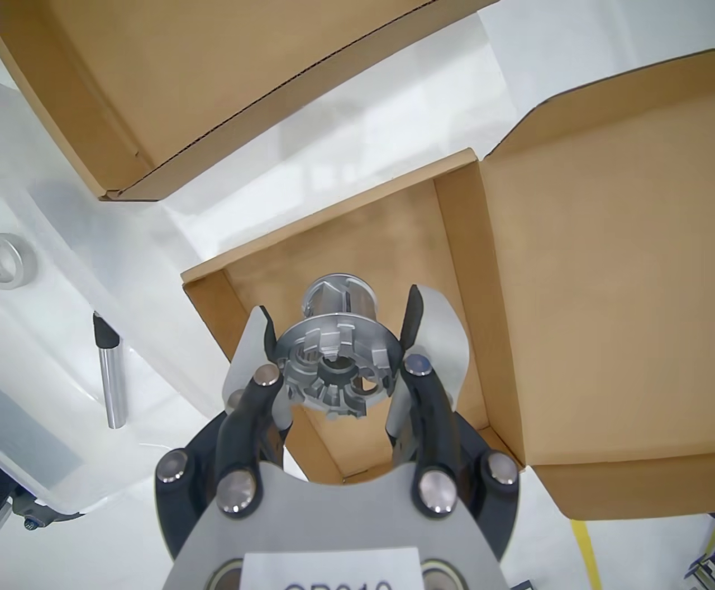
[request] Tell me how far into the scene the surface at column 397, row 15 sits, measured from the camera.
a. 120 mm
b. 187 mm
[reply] b.
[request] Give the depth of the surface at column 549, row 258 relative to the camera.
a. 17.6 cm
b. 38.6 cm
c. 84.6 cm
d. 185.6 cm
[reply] a.
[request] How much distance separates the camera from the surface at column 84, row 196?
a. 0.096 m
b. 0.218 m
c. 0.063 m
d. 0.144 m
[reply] b.
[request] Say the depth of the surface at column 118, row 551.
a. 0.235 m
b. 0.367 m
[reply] b.
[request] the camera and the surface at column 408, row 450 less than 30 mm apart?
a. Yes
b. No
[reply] b.
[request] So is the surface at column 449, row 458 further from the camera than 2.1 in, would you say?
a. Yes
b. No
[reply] a.
